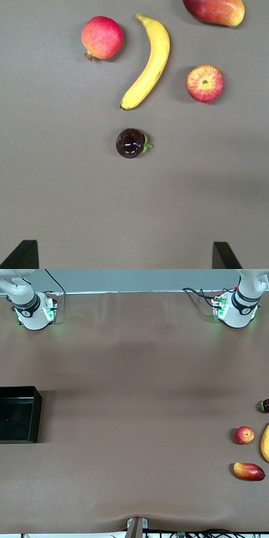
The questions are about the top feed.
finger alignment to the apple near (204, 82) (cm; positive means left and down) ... [-12.1, -14.3]
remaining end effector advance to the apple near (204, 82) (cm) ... 39.6
